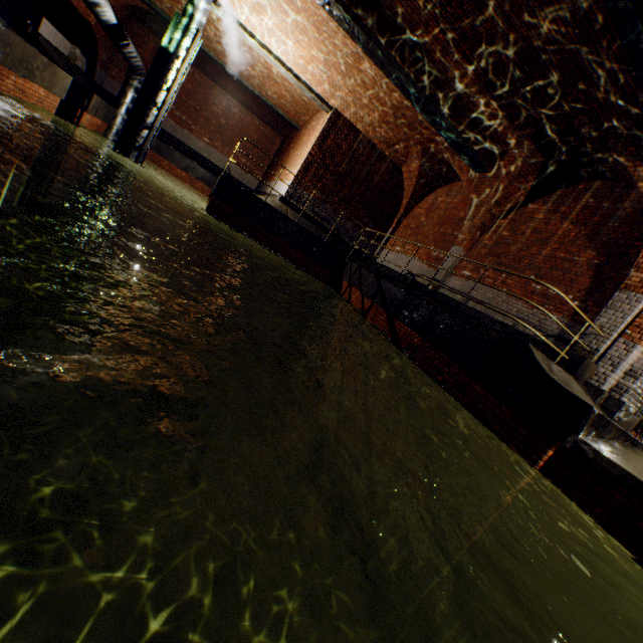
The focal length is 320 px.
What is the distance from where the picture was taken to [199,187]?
18.5m

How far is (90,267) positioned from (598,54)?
1408 cm

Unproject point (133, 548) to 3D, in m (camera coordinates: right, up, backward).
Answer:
(-2.66, -3.20, -4.54)

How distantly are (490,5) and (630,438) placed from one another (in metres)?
7.43

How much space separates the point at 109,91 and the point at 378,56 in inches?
679

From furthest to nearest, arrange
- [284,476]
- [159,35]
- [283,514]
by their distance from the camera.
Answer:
[159,35] > [284,476] > [283,514]

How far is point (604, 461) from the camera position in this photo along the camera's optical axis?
4.01 metres

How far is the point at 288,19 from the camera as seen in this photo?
934 centimetres

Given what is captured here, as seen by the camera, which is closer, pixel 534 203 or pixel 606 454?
pixel 606 454

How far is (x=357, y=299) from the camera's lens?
1023cm

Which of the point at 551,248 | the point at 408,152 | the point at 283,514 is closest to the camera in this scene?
the point at 283,514

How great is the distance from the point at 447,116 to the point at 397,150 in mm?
4381

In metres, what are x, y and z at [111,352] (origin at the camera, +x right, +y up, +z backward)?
(-5.29, -0.77, -8.08)

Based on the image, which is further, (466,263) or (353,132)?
(353,132)

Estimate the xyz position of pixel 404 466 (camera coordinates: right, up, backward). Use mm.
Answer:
(1593, -2791, -6180)

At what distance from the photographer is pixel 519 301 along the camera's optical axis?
8.18m

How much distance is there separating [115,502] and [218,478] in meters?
1.93

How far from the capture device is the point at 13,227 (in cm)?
951

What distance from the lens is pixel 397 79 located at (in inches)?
318

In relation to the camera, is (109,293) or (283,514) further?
(109,293)

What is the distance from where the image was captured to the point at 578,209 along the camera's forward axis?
798 centimetres

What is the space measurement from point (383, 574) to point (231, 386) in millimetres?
6097

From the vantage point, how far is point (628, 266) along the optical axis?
259 inches
